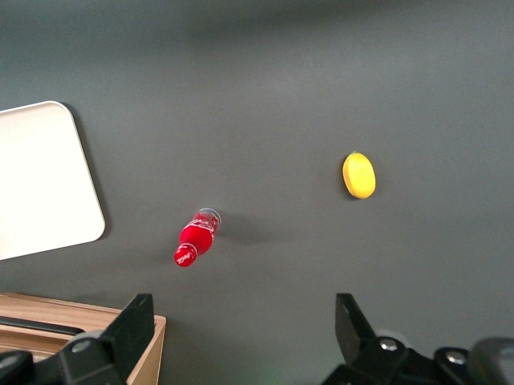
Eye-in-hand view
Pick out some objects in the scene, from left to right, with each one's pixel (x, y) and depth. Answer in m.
- wooden box: [42, 345], 0.483 m
- white tray: [48, 199], 0.578 m
- red soda bottle: [196, 238], 0.455 m
- yellow lemon: [358, 173], 0.543 m

